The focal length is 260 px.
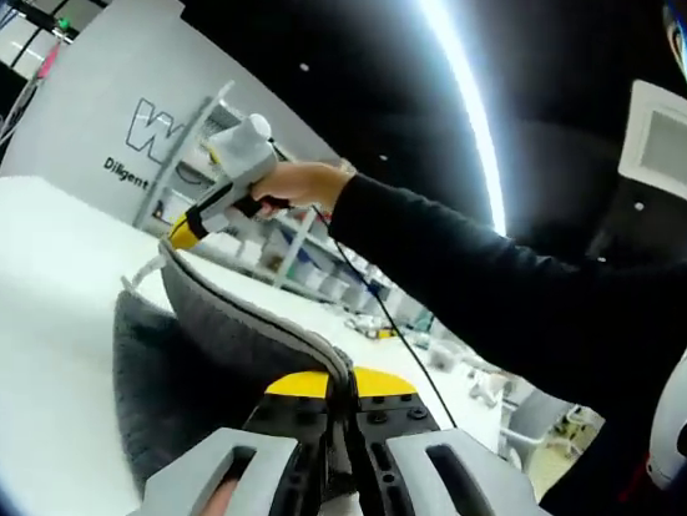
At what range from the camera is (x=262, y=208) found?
32.4 centimetres

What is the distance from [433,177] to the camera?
135.63 inches

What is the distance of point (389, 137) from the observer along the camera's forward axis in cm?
296.2

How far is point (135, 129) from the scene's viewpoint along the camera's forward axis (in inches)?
65.00

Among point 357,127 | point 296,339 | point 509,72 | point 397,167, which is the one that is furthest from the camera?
point 397,167

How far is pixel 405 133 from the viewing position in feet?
9.182

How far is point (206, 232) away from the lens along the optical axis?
0.294 meters

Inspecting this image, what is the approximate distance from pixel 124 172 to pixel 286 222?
1734 mm

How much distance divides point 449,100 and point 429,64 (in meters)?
0.447

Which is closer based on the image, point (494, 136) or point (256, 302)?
point (256, 302)

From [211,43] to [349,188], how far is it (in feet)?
9.795

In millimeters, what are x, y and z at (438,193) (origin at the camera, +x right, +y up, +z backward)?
(1460, 978, -3800)

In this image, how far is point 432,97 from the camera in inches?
83.65

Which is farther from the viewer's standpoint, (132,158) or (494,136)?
(494,136)

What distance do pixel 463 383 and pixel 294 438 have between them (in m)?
1.082

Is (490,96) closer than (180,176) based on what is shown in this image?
Yes

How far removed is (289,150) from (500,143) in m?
2.484

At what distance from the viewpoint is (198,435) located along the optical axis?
152 mm

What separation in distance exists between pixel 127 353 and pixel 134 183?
8.239ft

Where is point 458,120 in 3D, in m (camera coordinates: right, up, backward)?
(1.190, 1.402, -2.267)

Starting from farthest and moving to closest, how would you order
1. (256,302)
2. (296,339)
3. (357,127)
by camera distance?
(357,127), (256,302), (296,339)

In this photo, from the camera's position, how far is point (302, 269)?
3.303 metres

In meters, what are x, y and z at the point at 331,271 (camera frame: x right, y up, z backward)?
(-0.200, -0.210, -4.254)
